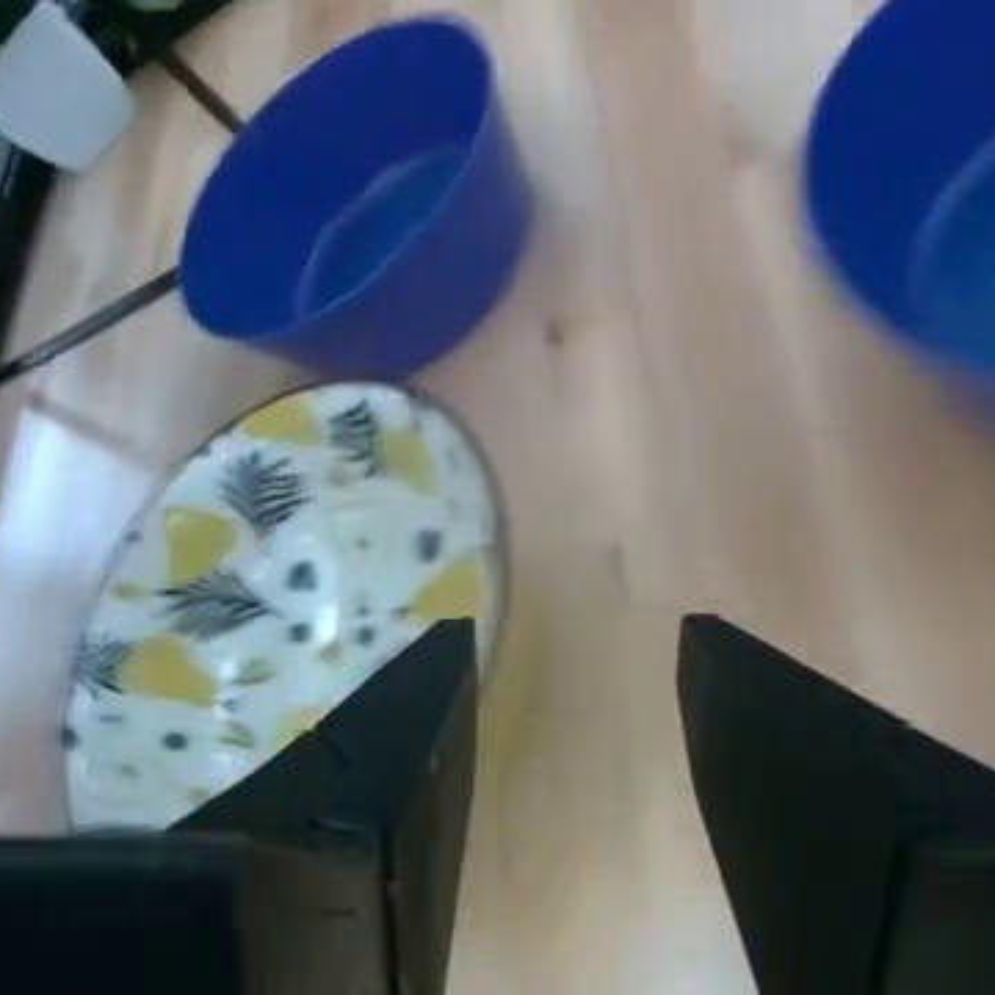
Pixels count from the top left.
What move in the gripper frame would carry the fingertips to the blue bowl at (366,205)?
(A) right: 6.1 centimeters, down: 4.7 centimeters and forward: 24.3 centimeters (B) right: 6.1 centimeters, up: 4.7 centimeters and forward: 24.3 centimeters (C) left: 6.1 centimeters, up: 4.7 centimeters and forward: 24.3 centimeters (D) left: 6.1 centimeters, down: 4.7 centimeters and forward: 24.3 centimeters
C
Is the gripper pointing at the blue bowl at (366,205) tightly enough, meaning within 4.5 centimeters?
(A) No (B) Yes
A
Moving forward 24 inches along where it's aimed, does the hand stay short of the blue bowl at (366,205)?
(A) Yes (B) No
B
